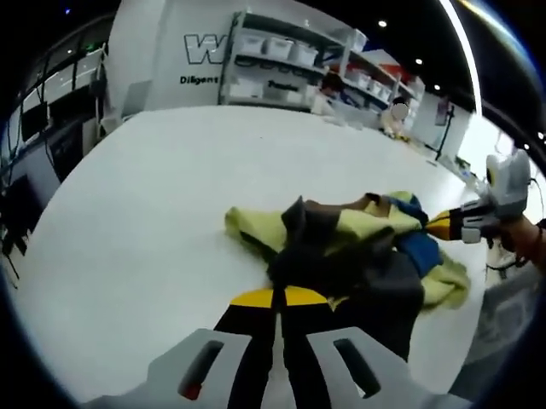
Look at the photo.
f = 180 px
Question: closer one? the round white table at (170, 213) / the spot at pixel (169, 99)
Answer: Pretty sure it's the round white table at (170, 213).

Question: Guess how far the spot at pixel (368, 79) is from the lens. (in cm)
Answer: The spot at pixel (368, 79) sits about 221.2 centimetres away.

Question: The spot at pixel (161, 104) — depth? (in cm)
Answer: 176.6 centimetres or so.

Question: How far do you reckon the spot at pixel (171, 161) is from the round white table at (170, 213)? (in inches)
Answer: approx 5.5 inches

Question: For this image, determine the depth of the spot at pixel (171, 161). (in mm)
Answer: Its depth is about 270 millimetres.

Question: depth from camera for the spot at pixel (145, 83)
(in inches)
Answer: The depth is 45.2 inches.

